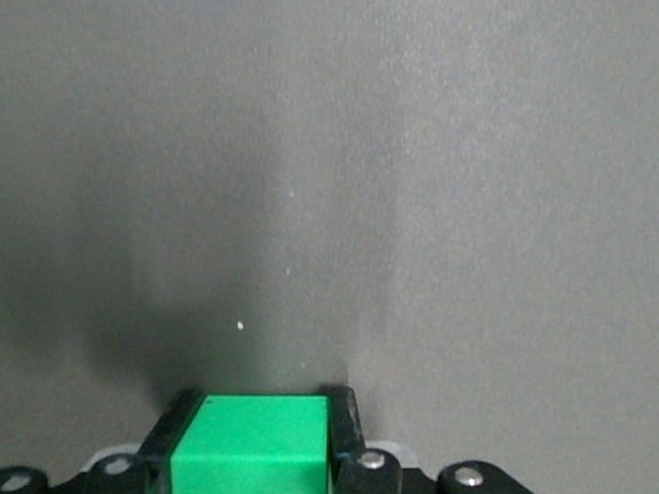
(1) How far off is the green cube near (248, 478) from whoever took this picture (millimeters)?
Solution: 123
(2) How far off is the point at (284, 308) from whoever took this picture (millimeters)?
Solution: 155
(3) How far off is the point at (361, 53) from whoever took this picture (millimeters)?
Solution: 149
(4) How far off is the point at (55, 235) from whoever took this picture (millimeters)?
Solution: 146
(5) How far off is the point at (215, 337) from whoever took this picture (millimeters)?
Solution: 154
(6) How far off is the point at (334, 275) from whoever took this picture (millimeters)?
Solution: 156
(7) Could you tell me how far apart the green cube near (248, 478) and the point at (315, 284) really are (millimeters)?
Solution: 54
